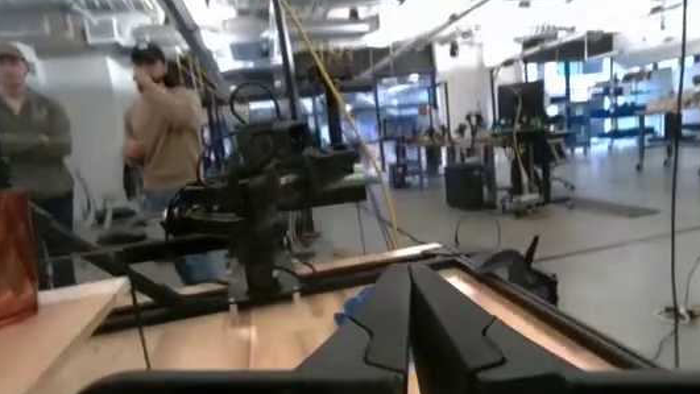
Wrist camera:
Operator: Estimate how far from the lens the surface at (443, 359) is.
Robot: The camera is separated from the surface at (443, 359) by 7.5 cm.
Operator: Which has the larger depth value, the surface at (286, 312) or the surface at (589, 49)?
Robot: Between the surface at (286, 312) and the surface at (589, 49), the greater distance from the camera belongs to the surface at (589, 49).
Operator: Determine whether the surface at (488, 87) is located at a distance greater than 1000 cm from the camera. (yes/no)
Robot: no
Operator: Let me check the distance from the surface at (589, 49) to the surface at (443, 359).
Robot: The distance separating the surface at (589, 49) and the surface at (443, 359) is roughly 574.8 cm.
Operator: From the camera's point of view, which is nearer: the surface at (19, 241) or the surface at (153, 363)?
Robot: Of the surface at (19, 241) and the surface at (153, 363), the one in front from the camera's view is the surface at (19, 241).
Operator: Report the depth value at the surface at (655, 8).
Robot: Along the camera's viewing axis, the surface at (655, 8) is 440.6 cm out.
